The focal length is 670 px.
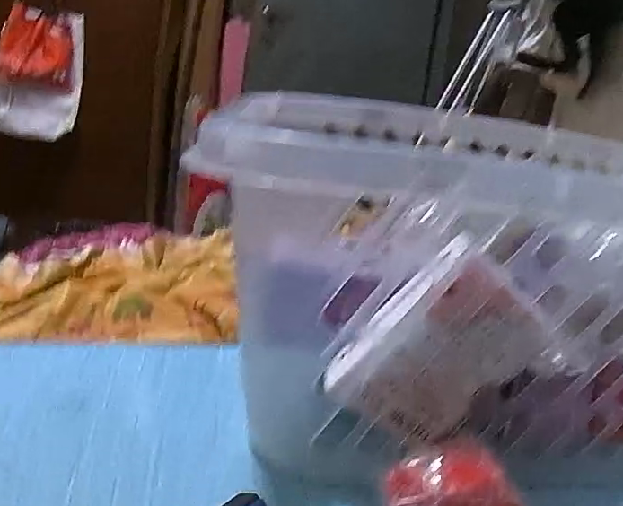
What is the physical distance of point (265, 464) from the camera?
0.838ft

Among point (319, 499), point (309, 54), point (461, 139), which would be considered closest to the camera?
point (319, 499)

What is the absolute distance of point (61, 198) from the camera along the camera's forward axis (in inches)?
92.17

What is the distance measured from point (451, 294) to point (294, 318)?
0.052 m

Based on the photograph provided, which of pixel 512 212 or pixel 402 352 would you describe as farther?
pixel 402 352

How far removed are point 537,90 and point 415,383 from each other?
155.9 cm

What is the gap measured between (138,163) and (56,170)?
0.312m

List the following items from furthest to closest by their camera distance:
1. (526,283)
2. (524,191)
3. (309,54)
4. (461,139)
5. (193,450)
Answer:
1. (309,54)
2. (461,139)
3. (193,450)
4. (526,283)
5. (524,191)

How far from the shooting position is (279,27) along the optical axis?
8.460 feet

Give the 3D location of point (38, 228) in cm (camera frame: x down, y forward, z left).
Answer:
(-11.7, 233.9, 101.6)

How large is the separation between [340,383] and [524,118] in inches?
62.65

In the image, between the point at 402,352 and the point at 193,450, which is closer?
the point at 402,352

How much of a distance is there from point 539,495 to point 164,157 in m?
2.373

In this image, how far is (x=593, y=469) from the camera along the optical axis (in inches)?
9.77

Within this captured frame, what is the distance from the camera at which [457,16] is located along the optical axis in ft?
8.589

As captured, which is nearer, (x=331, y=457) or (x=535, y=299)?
(x=535, y=299)

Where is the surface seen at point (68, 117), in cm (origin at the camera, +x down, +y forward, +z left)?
(-48.6, 220.5, 85.7)

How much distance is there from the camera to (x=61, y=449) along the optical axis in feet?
0.836

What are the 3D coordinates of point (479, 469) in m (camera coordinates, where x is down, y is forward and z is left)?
(0.070, 0.203, -0.053)

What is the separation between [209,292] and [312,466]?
79.3cm

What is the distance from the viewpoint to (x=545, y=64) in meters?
1.408

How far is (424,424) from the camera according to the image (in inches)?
9.23

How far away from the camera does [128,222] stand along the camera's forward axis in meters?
2.403
